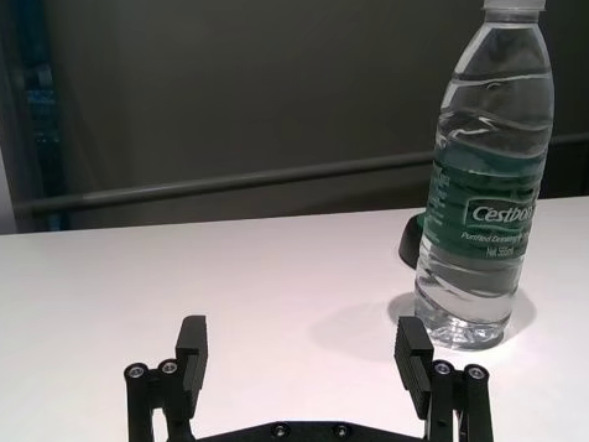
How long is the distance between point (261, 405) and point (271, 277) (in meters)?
0.142

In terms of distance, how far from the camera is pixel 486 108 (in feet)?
0.890

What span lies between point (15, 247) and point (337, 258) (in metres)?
0.304

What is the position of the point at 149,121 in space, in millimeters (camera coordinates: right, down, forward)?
(-261, -178, 853)

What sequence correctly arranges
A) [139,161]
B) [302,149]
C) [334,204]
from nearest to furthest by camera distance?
[139,161] < [302,149] < [334,204]

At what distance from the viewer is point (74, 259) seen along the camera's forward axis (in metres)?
0.429

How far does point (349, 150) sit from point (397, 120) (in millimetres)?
121

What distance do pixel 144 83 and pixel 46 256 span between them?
1.567 ft

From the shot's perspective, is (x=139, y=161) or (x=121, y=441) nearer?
(x=121, y=441)

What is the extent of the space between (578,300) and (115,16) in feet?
2.470

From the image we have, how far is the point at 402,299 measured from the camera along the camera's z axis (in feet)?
1.261

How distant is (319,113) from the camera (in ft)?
3.134

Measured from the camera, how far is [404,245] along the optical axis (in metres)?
0.438

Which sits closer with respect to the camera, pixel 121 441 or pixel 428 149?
pixel 121 441

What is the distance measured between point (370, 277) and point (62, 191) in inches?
26.04

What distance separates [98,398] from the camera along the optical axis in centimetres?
27.8

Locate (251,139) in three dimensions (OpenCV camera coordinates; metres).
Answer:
(-0.083, -0.158, 0.931)

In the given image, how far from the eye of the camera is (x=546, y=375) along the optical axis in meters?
0.306

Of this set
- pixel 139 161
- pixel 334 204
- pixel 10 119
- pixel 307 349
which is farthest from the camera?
pixel 334 204

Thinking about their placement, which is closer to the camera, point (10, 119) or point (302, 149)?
point (10, 119)

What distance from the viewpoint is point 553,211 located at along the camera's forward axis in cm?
56.1

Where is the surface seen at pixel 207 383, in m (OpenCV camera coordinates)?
(-0.053, 0.097, 0.293)

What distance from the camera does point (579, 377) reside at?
30.6 centimetres
